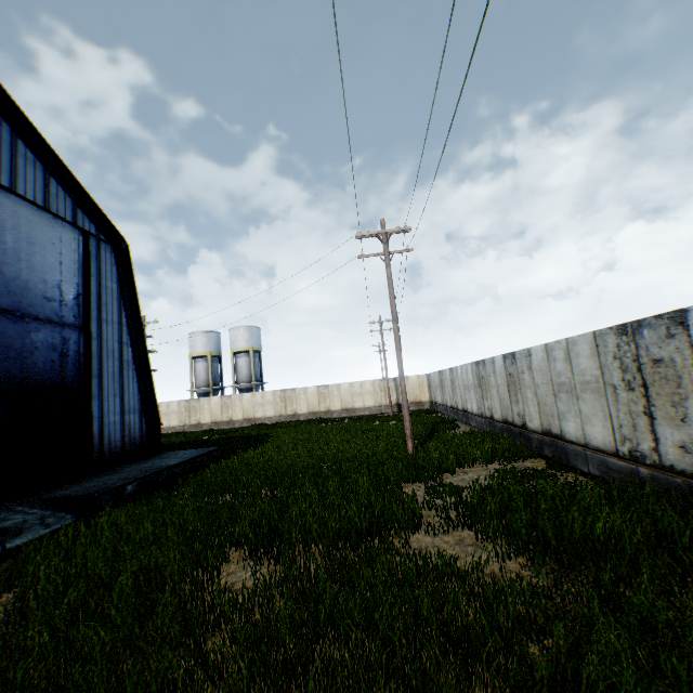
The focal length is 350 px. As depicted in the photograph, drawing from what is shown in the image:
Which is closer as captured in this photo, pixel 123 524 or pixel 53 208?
pixel 123 524

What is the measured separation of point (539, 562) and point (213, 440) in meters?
24.4

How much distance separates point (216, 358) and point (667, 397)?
4715 cm

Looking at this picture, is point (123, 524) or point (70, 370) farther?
point (70, 370)

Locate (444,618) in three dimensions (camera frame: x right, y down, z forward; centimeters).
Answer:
(118, 328, 418)

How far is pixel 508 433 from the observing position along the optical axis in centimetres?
1421

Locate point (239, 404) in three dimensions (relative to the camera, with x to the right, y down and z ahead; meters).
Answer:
(-11.87, 6.45, 38.56)

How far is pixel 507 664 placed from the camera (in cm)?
339

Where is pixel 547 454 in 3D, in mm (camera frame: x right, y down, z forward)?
(6544, 3510, 11289)

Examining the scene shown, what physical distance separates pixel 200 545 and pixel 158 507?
13.9ft

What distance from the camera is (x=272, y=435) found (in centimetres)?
2486

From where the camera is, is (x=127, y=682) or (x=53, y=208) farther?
(x=53, y=208)

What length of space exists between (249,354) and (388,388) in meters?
21.0

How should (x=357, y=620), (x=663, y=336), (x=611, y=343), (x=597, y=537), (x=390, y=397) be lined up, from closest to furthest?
(x=357, y=620) → (x=597, y=537) → (x=663, y=336) → (x=611, y=343) → (x=390, y=397)

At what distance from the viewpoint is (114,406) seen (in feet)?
52.7

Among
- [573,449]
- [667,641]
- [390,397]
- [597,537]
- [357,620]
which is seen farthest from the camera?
[390,397]

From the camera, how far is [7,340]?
11672 mm

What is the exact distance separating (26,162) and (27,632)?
52.0 feet

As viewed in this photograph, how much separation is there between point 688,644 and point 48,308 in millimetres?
18303

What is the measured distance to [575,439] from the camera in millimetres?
9602

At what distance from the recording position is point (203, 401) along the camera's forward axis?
3897 cm

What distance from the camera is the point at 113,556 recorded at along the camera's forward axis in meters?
6.28

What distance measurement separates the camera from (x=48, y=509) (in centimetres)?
1016
